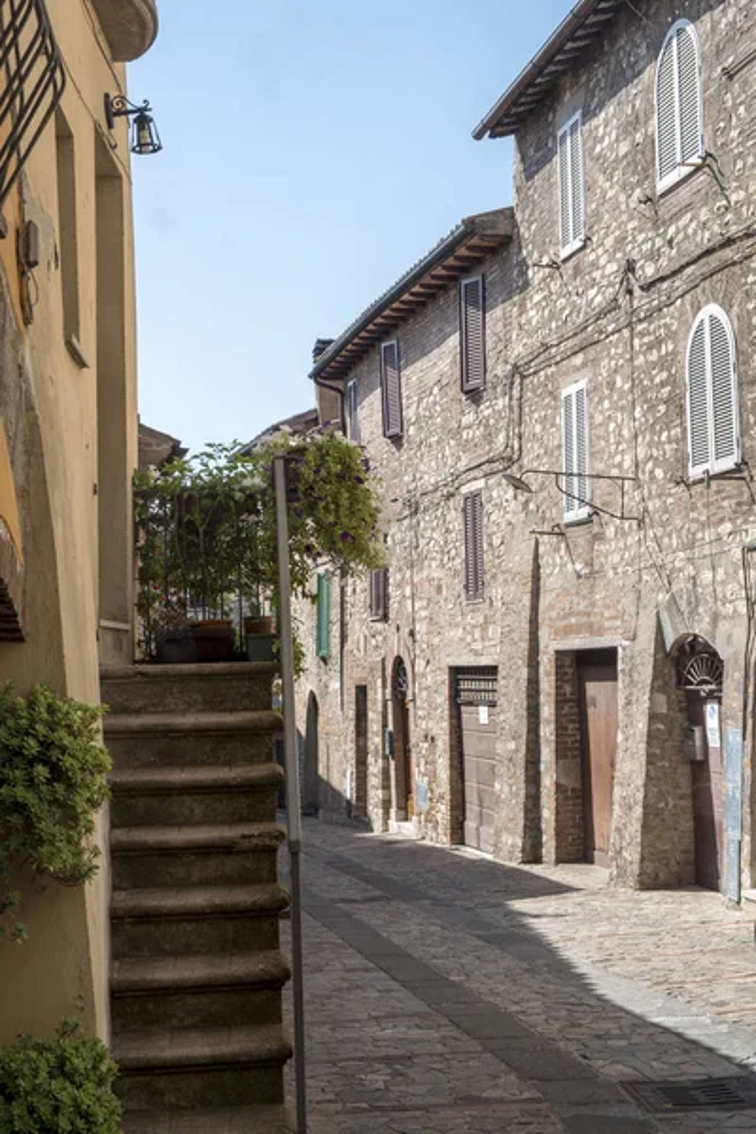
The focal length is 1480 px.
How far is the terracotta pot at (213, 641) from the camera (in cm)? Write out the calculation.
Opposite edges: (213, 619), (213, 662)
Actual size ≈ 21.1 cm
Size in pixels = 662 - 619 = 43 px
Depth = focal length × actual size / size in pixels = 1480 × 21.1 / 43 = 726.2 cm
